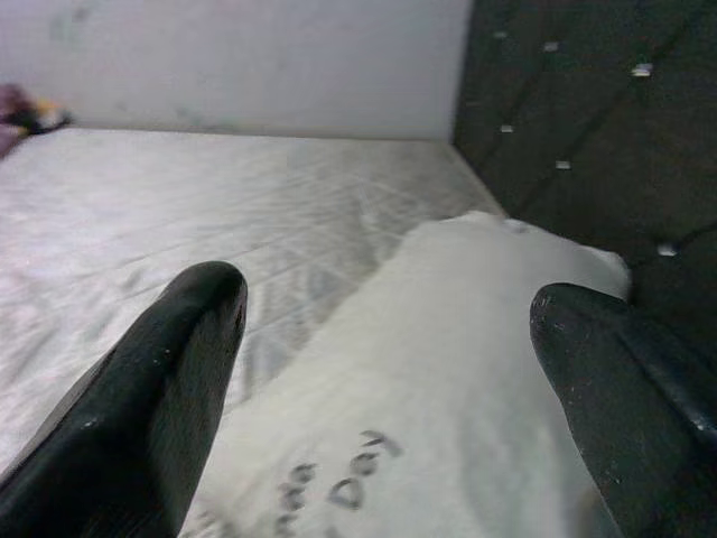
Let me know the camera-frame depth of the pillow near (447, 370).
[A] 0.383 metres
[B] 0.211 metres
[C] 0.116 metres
[A]

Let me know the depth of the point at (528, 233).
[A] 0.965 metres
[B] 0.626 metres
[B]

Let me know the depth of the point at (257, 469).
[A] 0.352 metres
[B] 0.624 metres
[A]

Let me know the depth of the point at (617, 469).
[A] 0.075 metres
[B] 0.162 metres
[A]

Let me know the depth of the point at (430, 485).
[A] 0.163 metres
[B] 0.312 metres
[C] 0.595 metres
[B]

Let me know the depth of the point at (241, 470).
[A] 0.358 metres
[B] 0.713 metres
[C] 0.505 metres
[A]

